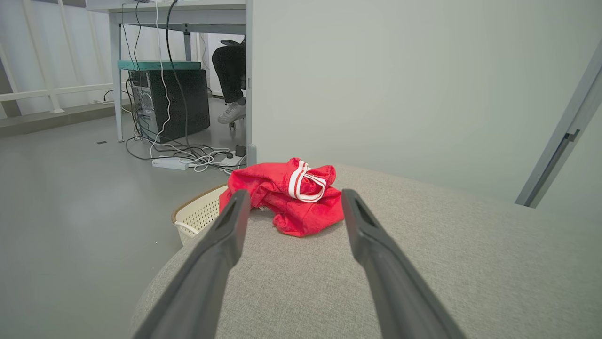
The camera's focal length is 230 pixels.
Input: Guess how far the surface at [265, 182] is from the lens.
A: 18 centimetres
B: 33 centimetres
Output: B
Input: What's the distance from my viewpoint to the surface at [229, 62]?
A: 157 centimetres
B: 72 centimetres
Output: A
Input: What depth would a depth sensor at the camera report for the surface at [546, 129]?
A: 42 centimetres
B: 61 centimetres
Output: B
